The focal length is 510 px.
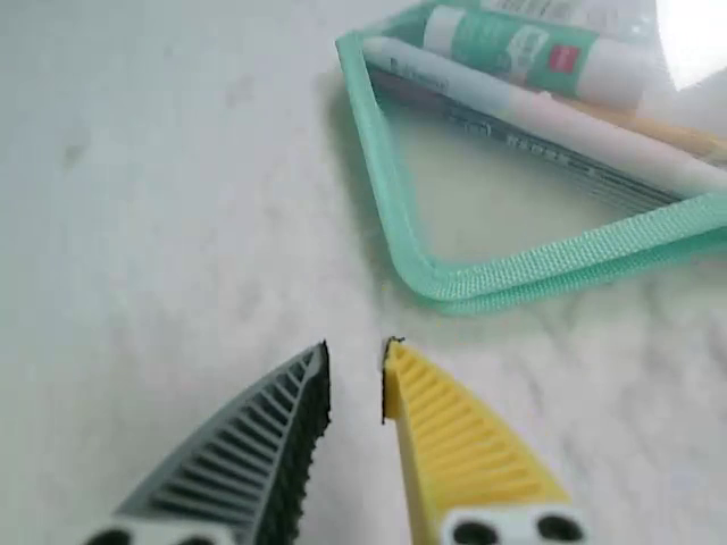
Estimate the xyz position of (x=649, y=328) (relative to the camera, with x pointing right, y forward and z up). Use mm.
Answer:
(87, 157, -17)

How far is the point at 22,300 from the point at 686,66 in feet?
0.934

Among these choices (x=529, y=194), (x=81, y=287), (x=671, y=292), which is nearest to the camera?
(x=671, y=292)

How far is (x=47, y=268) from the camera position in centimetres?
22.5

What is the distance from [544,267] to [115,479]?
159mm

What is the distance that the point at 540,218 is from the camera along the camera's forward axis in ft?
0.595

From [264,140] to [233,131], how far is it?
0.058ft

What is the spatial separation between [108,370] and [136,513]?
5.10 inches

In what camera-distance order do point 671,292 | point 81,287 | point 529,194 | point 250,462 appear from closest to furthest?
point 250,462 → point 671,292 → point 529,194 → point 81,287

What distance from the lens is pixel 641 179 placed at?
0.173m

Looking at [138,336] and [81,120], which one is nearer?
[138,336]

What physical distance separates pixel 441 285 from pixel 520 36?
0.314 ft

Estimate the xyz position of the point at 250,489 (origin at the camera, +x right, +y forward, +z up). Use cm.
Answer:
(-1.9, 8.7, -3.7)

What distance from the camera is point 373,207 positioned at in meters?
0.199

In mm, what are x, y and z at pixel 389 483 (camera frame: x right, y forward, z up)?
(8, 157, -64)

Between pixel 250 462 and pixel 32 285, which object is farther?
pixel 32 285

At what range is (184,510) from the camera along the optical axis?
3.23 inches

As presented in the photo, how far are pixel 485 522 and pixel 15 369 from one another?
0.203 metres

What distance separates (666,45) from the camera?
0.200m

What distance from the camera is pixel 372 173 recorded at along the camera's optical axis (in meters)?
0.188

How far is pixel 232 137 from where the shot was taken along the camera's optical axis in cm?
23.3

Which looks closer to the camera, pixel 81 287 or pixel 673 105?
pixel 673 105

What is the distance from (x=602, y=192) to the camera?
18.0 centimetres
